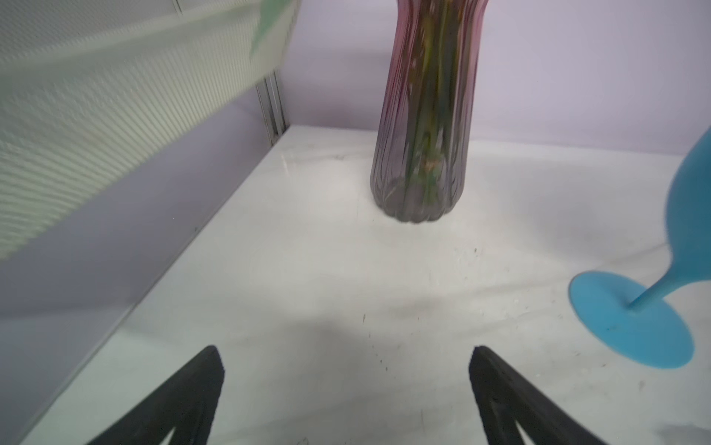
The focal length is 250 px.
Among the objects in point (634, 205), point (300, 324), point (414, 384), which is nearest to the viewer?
point (414, 384)

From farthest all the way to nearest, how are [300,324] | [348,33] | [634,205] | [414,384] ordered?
[348,33] > [634,205] > [300,324] > [414,384]

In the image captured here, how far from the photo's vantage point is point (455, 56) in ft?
0.572

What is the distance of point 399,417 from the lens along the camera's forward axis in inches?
6.37

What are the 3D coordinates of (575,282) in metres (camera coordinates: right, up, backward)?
(0.198, -0.052, -0.220)

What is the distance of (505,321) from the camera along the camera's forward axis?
200 mm

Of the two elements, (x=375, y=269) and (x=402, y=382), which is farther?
(x=375, y=269)

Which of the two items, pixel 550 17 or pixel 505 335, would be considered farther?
pixel 550 17

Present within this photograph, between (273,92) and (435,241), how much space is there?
1.187 feet

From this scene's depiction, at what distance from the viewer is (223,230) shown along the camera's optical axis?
0.961ft

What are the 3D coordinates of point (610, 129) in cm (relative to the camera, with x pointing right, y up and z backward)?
(38.3, 12.4, -36.8)

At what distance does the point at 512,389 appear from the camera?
0.069 m

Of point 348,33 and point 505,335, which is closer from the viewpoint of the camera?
point 505,335

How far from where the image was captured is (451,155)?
0.218 m

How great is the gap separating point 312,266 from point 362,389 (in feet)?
0.363

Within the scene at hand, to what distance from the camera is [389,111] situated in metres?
0.223

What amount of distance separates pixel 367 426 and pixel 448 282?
0.125 metres

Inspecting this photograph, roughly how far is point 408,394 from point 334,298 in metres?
0.089

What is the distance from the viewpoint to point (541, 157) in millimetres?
357

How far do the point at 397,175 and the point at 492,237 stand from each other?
11.8cm

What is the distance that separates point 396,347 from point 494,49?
0.384 meters

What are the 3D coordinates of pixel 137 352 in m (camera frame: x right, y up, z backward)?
(-0.174, -0.101, -0.202)

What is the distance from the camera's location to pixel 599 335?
18.9 cm
